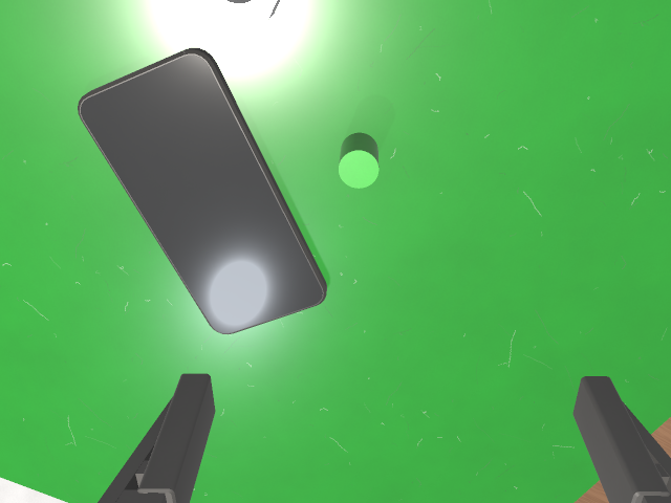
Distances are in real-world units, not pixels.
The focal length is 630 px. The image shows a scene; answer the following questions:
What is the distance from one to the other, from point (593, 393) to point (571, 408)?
0.256 meters

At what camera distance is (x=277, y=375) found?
382 millimetres

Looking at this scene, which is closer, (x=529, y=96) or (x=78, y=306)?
(x=529, y=96)

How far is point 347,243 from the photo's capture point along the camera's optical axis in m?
0.337

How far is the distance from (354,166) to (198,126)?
0.255 feet

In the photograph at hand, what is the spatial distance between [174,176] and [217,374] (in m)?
0.132

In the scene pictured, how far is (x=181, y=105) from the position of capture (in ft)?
0.973

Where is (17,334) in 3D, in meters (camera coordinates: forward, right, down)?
(0.376, -0.186, 0.049)

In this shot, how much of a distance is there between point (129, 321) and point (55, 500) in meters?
0.338

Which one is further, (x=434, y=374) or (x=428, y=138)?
(x=434, y=374)

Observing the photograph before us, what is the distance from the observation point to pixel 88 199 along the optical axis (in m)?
0.332

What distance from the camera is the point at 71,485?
43.6 centimetres

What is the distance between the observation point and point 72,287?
1.176 ft

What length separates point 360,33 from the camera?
0.934 feet

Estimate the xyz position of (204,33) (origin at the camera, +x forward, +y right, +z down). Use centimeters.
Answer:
(28.8, -5.9, -9.9)

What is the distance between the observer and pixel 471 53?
0.940ft
